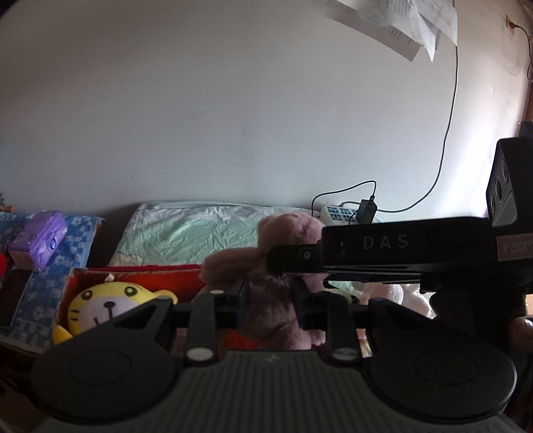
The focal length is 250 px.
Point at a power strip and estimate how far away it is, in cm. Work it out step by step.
Position in the image: (332, 215)
Edges: (319, 214), (350, 217)
Size in the image = sqrt((350 - 319)^2 + (217 - 214)^2) = 31 px
Physical size ≈ 9.1 cm
Depth = focal length * physical size / size in the image = 250 * 9.1 / 31 = 73.4 cm
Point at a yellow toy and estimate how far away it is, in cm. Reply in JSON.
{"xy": [104, 301], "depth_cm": 19.5}
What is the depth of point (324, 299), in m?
0.10
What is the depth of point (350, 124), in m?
0.65
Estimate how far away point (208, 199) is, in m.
0.68
